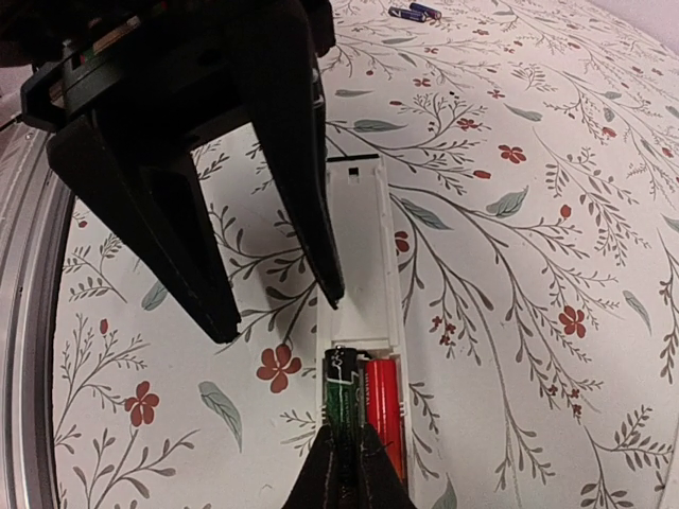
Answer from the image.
Q: Measure how much further back the remote at pixel (x=361, y=249) is relative to the batteries at pixel (x=380, y=408). In m, please. Leave out the unit.
A: 0.037
Q: What depth would a depth sensor at the camera report for point (x=619, y=87)? In m, please. Leave out the unit.
A: 0.232
Q: How far are the batteries at pixel (x=380, y=408) and the remote at pixel (x=361, y=249) from each other? In m, please. Leave out the unit.
A: 0.060
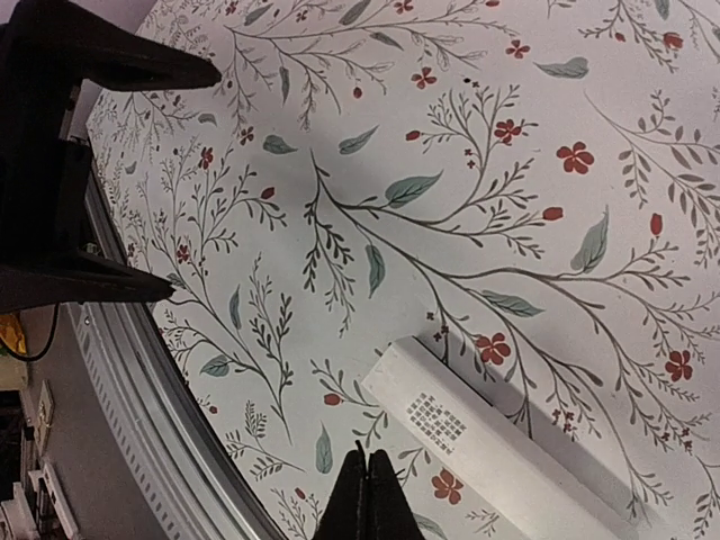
Q: Measure how much further back the metal rail at pixel (x=169, y=428) is relative to point (x=291, y=413). In m, please. Leave out the unit.
A: 0.058
Q: What depth would a depth sensor at the camera report for point (x=244, y=107)? In m, please. Leave out the unit.
A: 0.261
Q: How far are the metal rail at pixel (x=169, y=428) and point (x=244, y=107) from each other? In m, please. Leave out the unit.
A: 0.263
